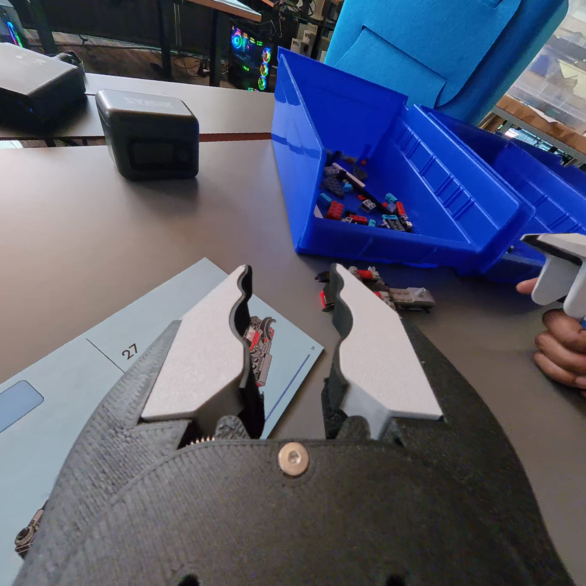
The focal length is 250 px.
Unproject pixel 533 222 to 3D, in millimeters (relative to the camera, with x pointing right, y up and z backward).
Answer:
(391, 114, -400)

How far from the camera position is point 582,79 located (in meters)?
1.03

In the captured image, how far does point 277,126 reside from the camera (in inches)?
13.48

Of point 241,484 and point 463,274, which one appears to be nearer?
point 241,484

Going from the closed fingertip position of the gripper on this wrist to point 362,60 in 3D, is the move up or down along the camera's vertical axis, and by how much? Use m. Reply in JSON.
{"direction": "up", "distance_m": 0.415}

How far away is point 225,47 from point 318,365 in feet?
12.83

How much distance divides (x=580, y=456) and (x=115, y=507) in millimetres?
340

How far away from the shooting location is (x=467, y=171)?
28.5 centimetres

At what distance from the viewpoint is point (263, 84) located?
279.5 cm

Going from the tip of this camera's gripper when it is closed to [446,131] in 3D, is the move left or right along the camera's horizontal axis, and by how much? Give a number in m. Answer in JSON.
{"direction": "right", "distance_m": 0.207}

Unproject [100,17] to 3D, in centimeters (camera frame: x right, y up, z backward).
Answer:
(-172.0, 246.5, -220.1)

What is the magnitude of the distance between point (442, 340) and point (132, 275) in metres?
0.28

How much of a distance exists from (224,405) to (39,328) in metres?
0.15

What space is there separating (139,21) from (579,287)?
3.85m

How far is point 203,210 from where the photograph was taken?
0.25 m

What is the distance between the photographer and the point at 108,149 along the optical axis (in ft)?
0.77

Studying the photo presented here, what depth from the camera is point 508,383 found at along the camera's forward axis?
235mm

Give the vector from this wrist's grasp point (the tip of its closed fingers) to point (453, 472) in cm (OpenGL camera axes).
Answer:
(3.3, -5.4, 10.1)

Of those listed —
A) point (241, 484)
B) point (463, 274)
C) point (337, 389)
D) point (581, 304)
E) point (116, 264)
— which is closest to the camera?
point (241, 484)

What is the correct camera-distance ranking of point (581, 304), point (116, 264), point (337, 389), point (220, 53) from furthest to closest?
1. point (220, 53)
2. point (581, 304)
3. point (116, 264)
4. point (337, 389)

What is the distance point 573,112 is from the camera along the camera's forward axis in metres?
1.05

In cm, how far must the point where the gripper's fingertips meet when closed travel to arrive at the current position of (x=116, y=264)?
13.6

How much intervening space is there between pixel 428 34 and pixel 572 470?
58.0cm

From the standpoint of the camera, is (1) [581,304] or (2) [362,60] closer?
(1) [581,304]

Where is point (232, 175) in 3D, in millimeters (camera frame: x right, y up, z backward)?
(-73, 143, -299)

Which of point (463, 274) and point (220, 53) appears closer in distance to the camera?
point (463, 274)

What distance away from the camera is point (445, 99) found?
0.41 metres
